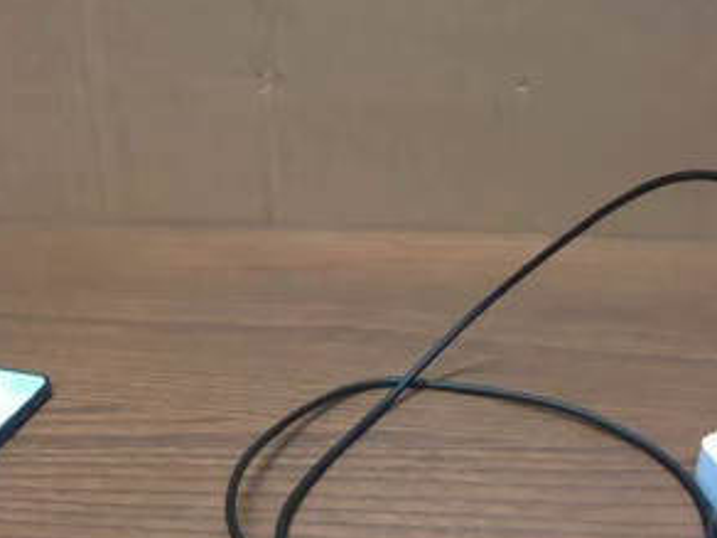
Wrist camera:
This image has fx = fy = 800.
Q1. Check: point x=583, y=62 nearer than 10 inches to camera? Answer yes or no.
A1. No

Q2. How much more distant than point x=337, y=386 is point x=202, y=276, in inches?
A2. About 5.2 inches

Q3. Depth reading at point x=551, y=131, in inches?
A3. About 23.6 inches

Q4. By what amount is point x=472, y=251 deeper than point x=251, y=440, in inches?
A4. About 7.7 inches

